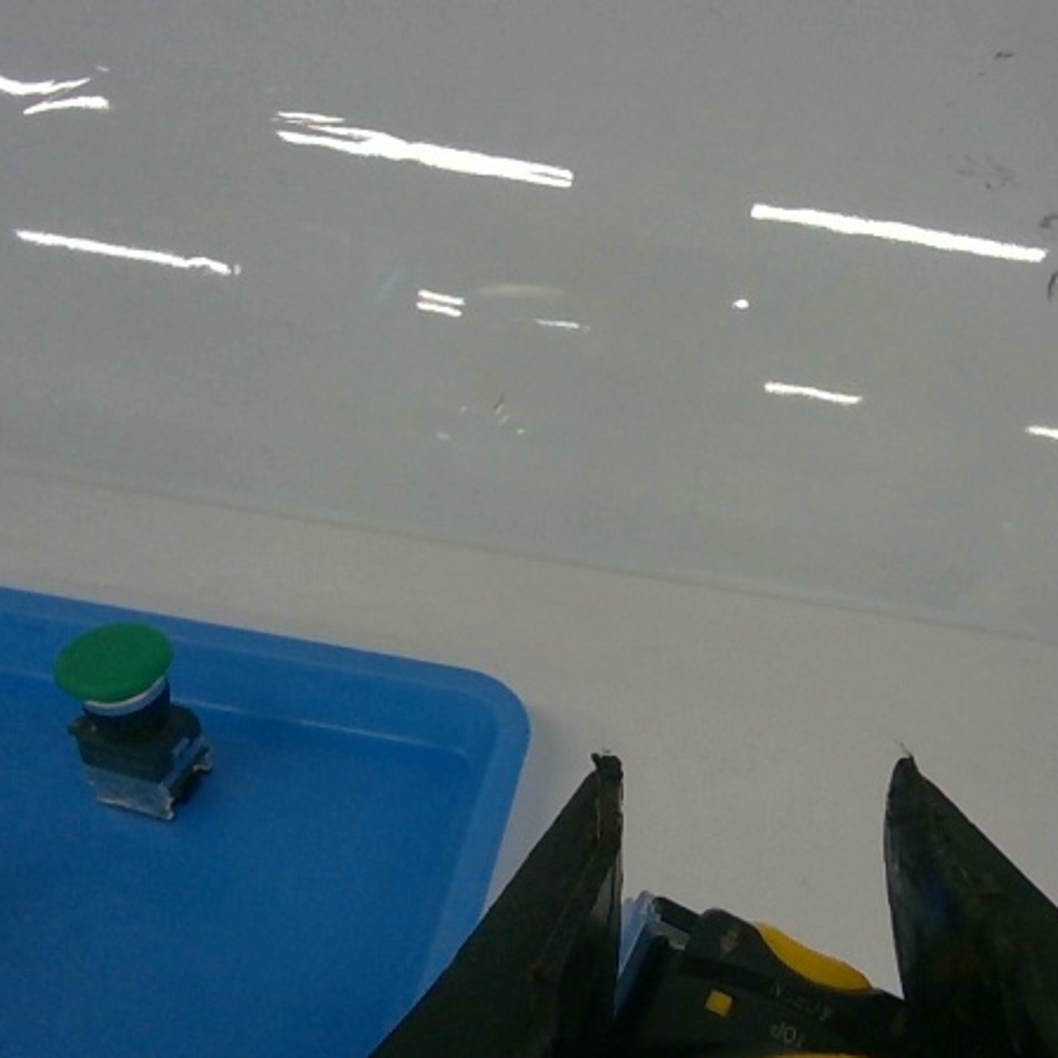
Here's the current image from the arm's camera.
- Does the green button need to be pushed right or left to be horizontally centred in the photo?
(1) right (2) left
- (1)
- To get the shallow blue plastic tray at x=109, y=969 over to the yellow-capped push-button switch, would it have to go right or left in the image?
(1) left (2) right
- (2)
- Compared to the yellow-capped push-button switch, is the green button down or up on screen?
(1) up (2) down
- (1)
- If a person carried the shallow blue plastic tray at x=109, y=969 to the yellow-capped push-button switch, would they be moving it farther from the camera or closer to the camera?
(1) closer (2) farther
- (1)
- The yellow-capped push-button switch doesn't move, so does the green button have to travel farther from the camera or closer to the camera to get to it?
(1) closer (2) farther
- (1)
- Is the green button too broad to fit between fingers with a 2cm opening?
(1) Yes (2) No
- (1)
